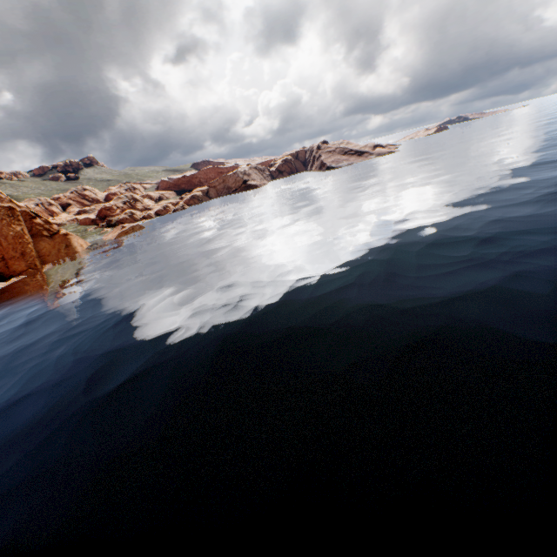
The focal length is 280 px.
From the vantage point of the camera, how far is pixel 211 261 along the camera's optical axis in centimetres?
3044

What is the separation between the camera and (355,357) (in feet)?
39.3

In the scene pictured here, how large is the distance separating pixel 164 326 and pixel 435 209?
2769cm

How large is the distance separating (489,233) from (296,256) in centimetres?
1467

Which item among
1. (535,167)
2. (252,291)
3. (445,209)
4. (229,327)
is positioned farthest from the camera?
(535,167)

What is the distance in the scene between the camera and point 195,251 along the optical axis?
3619 centimetres

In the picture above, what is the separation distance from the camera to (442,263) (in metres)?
17.8

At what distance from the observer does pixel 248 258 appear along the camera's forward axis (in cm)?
2844

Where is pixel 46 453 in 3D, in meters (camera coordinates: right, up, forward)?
(-9.28, -7.02, 11.15)

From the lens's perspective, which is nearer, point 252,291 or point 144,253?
point 252,291

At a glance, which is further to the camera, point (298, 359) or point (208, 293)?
point (208, 293)

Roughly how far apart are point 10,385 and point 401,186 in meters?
48.5

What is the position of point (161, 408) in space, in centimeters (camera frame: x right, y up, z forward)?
(-502, -558, 1195)

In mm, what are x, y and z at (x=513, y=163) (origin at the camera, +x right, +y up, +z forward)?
(33231, 16278, 39312)

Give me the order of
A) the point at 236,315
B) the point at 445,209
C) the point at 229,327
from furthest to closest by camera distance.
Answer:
the point at 445,209
the point at 236,315
the point at 229,327

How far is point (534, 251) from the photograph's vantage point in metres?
16.4

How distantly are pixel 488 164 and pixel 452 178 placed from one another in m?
8.97

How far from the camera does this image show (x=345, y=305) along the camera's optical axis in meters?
15.9

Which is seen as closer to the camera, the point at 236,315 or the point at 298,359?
the point at 298,359

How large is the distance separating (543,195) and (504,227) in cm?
887

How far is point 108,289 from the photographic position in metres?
30.2

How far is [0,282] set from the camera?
157 feet

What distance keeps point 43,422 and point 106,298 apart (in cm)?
1635
